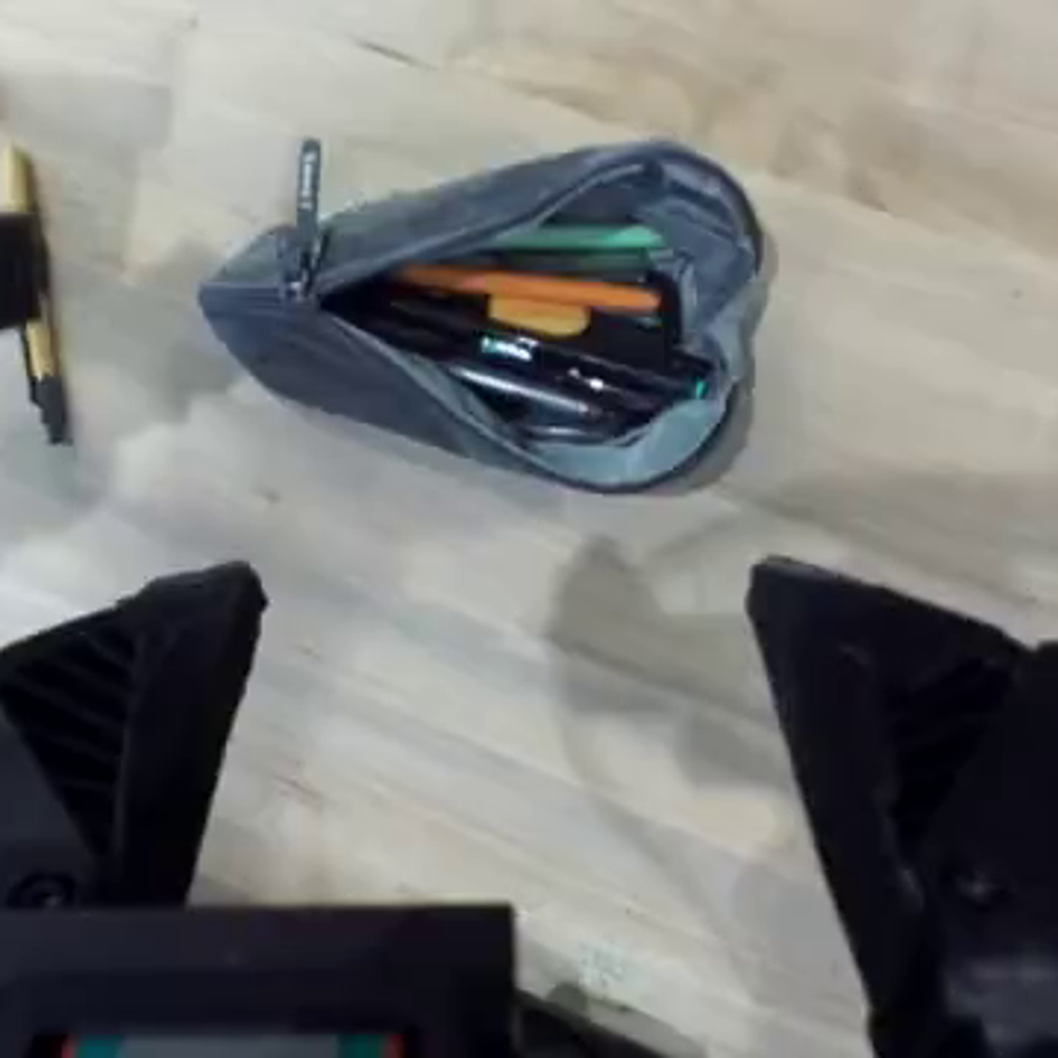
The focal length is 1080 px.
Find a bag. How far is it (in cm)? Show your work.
Pixel: (280, 298)
Edges: (207, 315), (756, 315)
Span in the image = 756 − 207 = 549 px
True span ≈ 22.2 cm
Distance from the camera = focal length × true span ÷ span in the image = 1080 × 22.2 ÷ 549 = 43.7 cm
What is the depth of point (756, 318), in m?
0.462
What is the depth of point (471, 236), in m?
0.398
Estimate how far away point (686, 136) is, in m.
0.467
